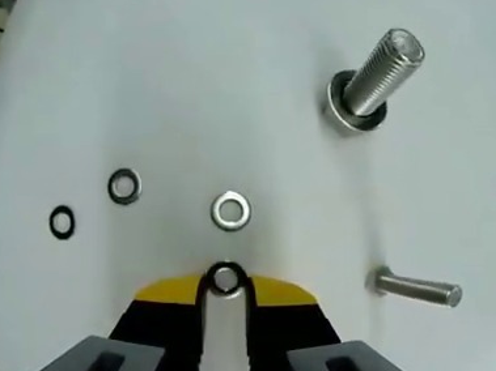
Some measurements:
Question: Which of the greyer washer near (124, 187) or the small dark metal washer near (228, 278) survives longer if the picture is cropped upward from its bottom?
Options: the small dark metal washer | the greyer washer
Answer: the greyer washer

Question: Turn this photo 90° to the right: does the bright silver washer near (230, 210) end up below or above the greyer washer near (124, 187)?
Options: below | above
Answer: below

Question: From this camera angle, which side of the greyer washer near (124, 187) should you search to find the bright silver washer near (230, 210): right or left?
Options: left | right
Answer: right

Question: If you index the photo as a matrix with rows counted from the top, does the small dark metal washer near (228, 278) sit in an earlier row than the bright silver washer near (230, 210)?
Options: yes | no
Answer: no

